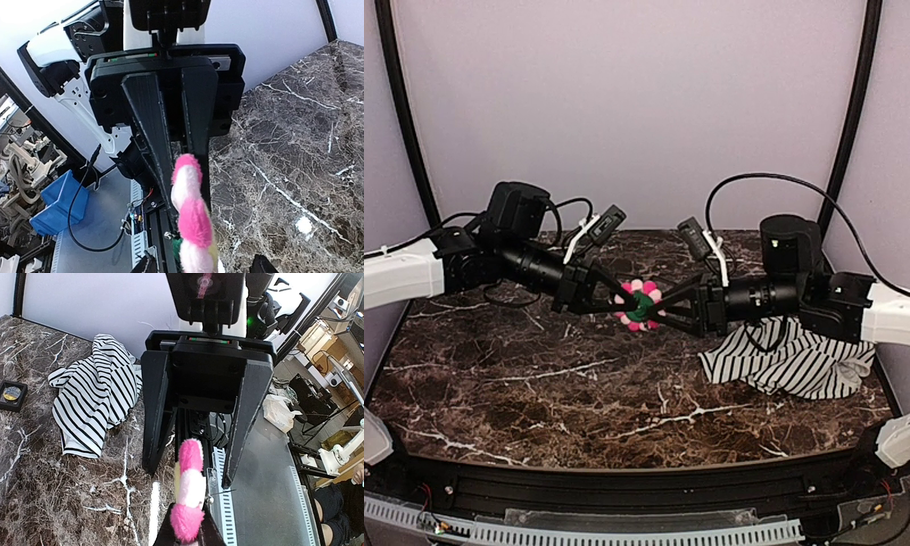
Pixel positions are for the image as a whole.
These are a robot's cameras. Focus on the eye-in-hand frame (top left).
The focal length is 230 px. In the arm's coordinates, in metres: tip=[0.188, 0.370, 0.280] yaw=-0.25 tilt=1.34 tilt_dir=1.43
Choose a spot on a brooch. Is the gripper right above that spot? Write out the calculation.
Brooch: at (191, 233)
Where the gripper would land: (205, 265)
Offset right in the picture ≈ 0.011 m (measured in the arm's xy plane; from this camera angle, the point appears left of the landing spot)
Offset up in the picture ≈ -0.001 m
Picture right, in the arm's axes = (cos(yaw), sin(yaw)) = (cos(-0.25), sin(-0.25)) = (0.969, -0.247)
Picture up, in the arm's axes = (-sin(yaw), cos(yaw)) = (0.247, 0.969)
Move = offset right × picture right + offset up × picture up = 0.011 × (0.969, -0.247) + (-0.001) × (0.247, 0.969) = (0.010, -0.004) m
Target = tip + move = (0.188, 0.370) + (0.010, -0.004) = (0.198, 0.366) m
Distance to move = √(0.010² + (-0.004)²) = 0.011 m
Lined up (within 0.02 m)? 0.011 < 0.02, so yes
